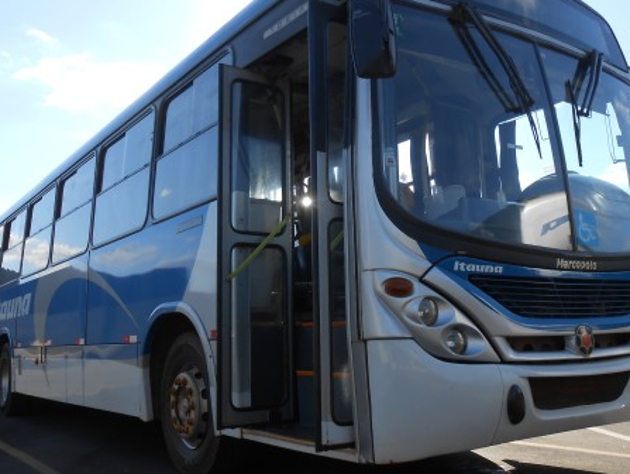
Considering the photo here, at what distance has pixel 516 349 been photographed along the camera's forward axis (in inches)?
158

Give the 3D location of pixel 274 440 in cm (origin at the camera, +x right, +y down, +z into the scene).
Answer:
(-25, 124, 450)

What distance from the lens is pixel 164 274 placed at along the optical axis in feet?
20.0

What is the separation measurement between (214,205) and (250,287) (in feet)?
2.25

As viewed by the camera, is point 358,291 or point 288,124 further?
point 288,124

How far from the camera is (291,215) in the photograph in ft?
17.3

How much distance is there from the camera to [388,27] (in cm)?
385

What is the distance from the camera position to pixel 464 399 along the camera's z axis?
373 cm

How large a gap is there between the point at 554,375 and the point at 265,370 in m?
1.96

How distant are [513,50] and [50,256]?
708 centimetres

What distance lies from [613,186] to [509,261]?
4.24ft

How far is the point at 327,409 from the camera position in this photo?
13.2 ft

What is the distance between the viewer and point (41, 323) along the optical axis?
9599 millimetres

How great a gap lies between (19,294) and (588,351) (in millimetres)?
9122

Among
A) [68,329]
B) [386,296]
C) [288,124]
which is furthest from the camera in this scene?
[68,329]

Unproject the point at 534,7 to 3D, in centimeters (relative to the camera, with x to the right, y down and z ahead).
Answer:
(151, -157, 489)

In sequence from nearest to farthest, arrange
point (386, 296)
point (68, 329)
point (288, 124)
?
point (386, 296) < point (288, 124) < point (68, 329)

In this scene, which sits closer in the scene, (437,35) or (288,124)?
(437,35)

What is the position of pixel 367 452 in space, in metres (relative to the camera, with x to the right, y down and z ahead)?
(0.27, 1.10, 3.76)

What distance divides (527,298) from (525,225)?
1.50ft

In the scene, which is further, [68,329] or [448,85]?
[68,329]

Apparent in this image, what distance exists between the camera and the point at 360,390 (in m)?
3.83

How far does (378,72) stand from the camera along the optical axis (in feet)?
12.6
